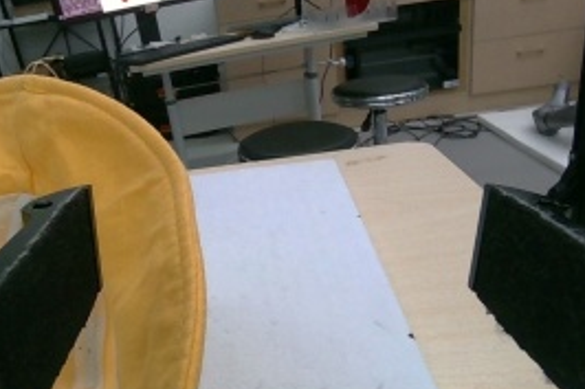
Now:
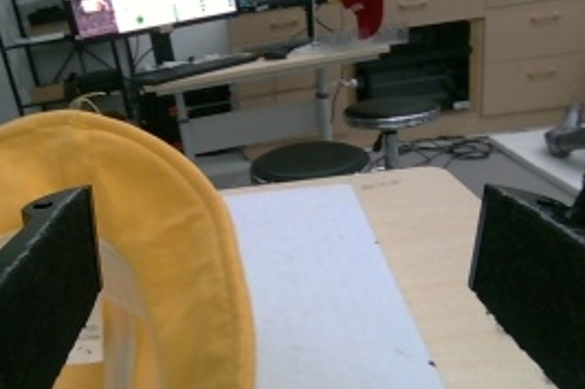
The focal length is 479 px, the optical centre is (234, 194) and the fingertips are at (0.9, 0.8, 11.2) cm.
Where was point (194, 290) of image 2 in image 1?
[149, 257]
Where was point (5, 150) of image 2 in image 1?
out of view
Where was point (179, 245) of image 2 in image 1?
[136, 211]
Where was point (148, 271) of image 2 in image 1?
[106, 240]
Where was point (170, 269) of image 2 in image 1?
[127, 237]
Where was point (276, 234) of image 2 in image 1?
[257, 209]
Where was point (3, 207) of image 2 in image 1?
out of view
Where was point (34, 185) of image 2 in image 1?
out of view
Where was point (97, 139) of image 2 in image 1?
[54, 104]
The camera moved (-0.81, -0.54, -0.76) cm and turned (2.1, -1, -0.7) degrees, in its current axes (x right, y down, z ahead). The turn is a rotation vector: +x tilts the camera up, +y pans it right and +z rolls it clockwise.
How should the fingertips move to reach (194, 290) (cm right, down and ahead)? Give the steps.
In image 1: (149, 257)
Lens distortion: small
With the camera's turn undone = (149, 257) rotated by (-2.1, 1, 0.7) degrees = (156, 274)
Disparity in x = 156 - 194 = -38 px
Pixels from centre = 156 - 234 = -78 px
Depth = (focal length · move right - pixels from centre · move ahead) / disparity = (479 · (-0.81) - (-78) · (-0.76)) / (-38) = (-387.99 - 59.28) / (-38) = -447.27 / (-38) = 11.8 cm
Right of the camera = (x - centre x) · depth / focal length = (194 - 234) · 11.8 / 479 = -1.0 cm
Down from the camera = (y - centre y) · depth / focal length = (290 - 194) · 11.8 / 479 = 2.4 cm
From the fingertips = (right, down, depth) - fingertips = (-1.0, 2.4, 11.8) - (0.9, 0.8, 11.2) = (-1.9, 1.6, 0.6) cm
Would closing now pinch that exact spot? maybe
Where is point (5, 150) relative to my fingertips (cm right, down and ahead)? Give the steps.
In image 1: out of view, so can't triangulate
Depth ≈ 18.5 cm
Right of the camera = (x - centre x) · depth / focal length = (5 - 234) · 18.5 / 479 = -8.8 cm
Down from the camera = (y - centre y) · depth / focal length = (150 - 194) · 18.5 / 479 = -1.7 cm
From the fingertips = (right, down, depth) - fingertips = (-8.8, -1.7, 18.5) - (0.9, 0.8, 11.2) = (-9.7, -2.5, 7.3) cm
Would closing now pinch that exact spot? no
